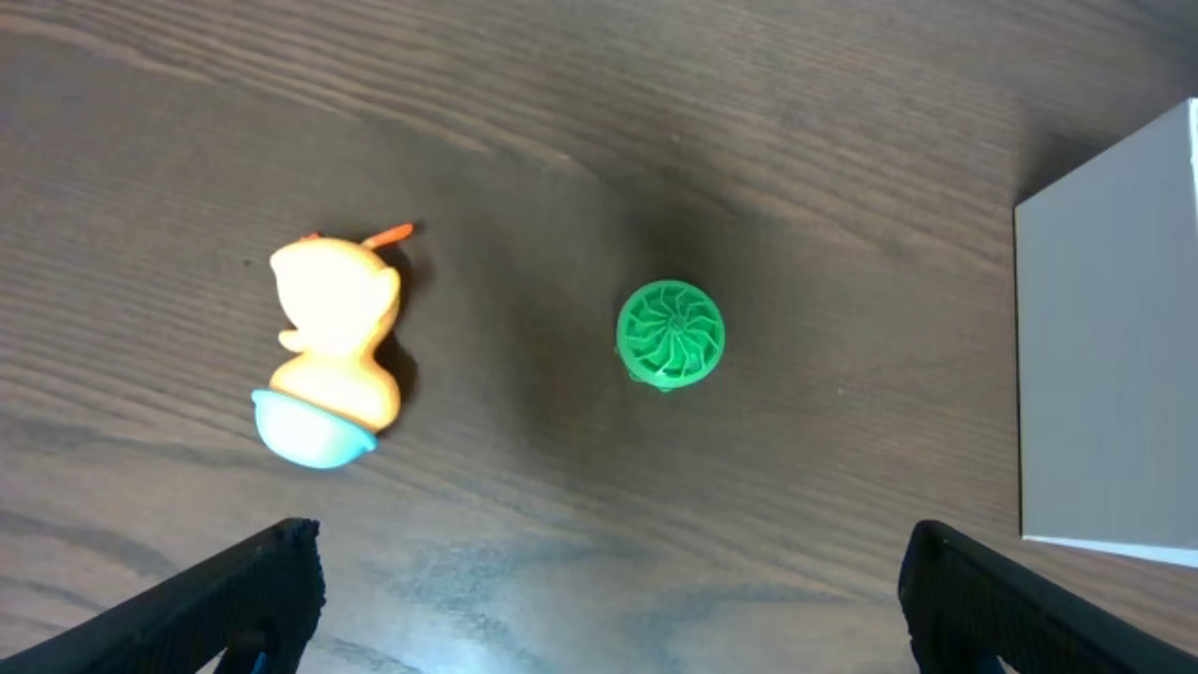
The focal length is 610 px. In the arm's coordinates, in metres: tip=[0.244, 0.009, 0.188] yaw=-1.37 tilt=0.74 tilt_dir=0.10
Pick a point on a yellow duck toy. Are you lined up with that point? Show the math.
Yellow duck toy: at (326, 405)
Spot straight below the gripper: (559, 526)
Gap right in the picture ≈ -0.099 m
Gap up in the picture ≈ 0.048 m
Picture right, in the arm's axes = (cos(yaw), sin(yaw)) = (cos(-1.37), sin(-1.37)) = (0.199, -0.980)
Picture up, in the arm's axes = (-sin(yaw), cos(yaw)) = (0.980, 0.199)
Move = gap right × picture right + gap up × picture up = -0.099 × (0.199, -0.980) + 0.048 × (0.980, 0.199) = (0.027, 0.107) m
Target = tip + move = (0.244, 0.009) + (0.027, 0.107) = (0.271, 0.116) m
Length of the move = √(0.027² + 0.107²) = 0.110 m
Lined up (within 0.02 m)? 0.110 ≥ 0.02, so no
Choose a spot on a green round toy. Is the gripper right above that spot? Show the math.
Green round toy: at (671, 321)
Spot straight below the gripper: (559, 526)
Gap right in the picture ≈ 0.049 m
Gap up in the picture ≈ 0.093 m
Picture right, in the arm's axes = (cos(yaw), sin(yaw)) = (cos(-1.37), sin(-1.37)) = (0.199, -0.980)
Picture up, in the arm's axes = (-sin(yaw), cos(yaw)) = (0.980, 0.199)
Move = gap right × picture right + gap up × picture up = 0.049 × (0.199, -0.980) + 0.093 × (0.980, 0.199) = (0.101, -0.030) m
Target = tip + move = (0.244, 0.009) + (0.101, -0.030) = (0.345, -0.021) m
Length of the move = √(0.101² + (-0.030)²) = 0.105 m
Lined up (within 0.02 m)? 0.105 ≥ 0.02, so no
